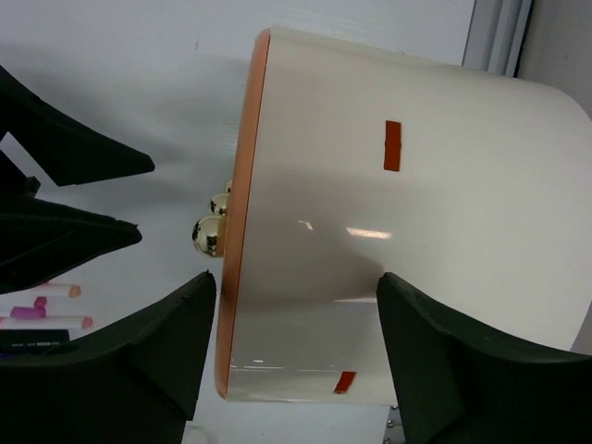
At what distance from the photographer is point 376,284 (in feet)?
0.50

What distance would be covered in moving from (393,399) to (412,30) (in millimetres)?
343

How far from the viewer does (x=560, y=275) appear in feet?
0.53

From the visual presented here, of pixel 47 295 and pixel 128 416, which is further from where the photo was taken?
pixel 47 295

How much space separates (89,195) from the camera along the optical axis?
375mm

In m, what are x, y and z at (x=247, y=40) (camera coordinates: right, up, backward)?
(-0.054, 0.182, -0.353)

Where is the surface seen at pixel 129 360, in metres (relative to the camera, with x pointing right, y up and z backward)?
(-0.035, -0.027, -0.074)

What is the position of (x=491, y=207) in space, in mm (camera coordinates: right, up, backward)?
(81, 8, -154)

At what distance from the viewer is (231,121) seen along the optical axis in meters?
0.37

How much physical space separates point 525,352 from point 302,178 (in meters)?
0.10

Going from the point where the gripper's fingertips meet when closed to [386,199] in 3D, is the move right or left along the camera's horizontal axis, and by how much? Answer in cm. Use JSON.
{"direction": "right", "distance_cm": 3.7}

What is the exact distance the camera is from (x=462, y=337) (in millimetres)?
81

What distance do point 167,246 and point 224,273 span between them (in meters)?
0.27

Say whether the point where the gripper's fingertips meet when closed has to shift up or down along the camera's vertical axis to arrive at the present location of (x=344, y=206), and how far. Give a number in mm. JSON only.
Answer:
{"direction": "up", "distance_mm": 29}

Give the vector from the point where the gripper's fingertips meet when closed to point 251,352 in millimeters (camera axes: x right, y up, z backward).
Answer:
(-19, -32, -6)

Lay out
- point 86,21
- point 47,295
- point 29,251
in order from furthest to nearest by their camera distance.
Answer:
point 47,295
point 86,21
point 29,251

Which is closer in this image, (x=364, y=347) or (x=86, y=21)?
(x=364, y=347)

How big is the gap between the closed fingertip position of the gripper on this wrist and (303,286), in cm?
0.4

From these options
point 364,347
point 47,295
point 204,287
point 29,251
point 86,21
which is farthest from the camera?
point 47,295

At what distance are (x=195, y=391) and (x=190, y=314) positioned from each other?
28 millimetres

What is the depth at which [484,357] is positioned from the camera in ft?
0.21

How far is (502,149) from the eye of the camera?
0.514ft

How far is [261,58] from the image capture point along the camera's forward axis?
0.509ft

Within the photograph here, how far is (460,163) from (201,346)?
0.12 metres

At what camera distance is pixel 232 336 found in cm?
15.1

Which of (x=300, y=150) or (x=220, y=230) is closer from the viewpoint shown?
(x=300, y=150)

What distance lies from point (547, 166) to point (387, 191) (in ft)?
0.25
